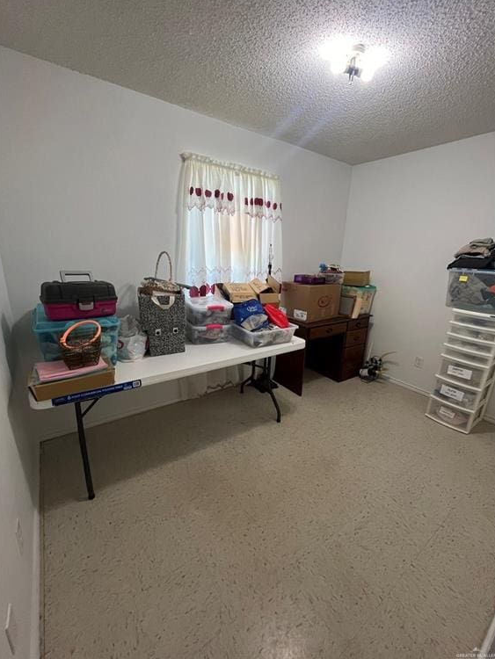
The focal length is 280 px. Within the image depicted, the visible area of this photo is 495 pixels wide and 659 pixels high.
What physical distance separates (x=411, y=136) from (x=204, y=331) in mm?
2556

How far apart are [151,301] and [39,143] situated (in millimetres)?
1198

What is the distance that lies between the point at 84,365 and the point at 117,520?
2.88ft

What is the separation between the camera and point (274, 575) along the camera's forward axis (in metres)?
1.31

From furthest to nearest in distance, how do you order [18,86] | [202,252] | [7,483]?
[202,252]
[18,86]
[7,483]

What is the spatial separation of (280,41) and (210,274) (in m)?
1.58

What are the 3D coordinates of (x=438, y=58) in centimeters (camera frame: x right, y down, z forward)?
(104, -148, 150)

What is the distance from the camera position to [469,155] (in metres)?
2.48

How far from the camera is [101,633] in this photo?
3.58 feet

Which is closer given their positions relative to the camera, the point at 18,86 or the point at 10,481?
the point at 10,481

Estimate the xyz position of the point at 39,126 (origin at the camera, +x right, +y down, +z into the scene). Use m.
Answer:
(-1.30, -1.26, 1.72)

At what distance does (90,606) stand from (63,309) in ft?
4.49

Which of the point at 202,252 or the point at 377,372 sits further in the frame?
the point at 377,372

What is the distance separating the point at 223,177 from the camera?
243 centimetres

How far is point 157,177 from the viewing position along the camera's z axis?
7.15 feet

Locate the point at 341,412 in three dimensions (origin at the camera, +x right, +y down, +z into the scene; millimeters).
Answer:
(891, 786, 2624)

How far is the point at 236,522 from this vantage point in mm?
1546

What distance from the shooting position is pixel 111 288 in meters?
1.66

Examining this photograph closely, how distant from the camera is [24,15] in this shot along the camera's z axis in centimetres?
133

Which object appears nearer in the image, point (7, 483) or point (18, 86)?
point (7, 483)

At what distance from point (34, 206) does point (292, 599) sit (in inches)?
102

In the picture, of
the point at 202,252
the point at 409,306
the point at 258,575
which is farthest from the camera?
the point at 409,306

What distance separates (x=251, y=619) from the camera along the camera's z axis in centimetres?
115
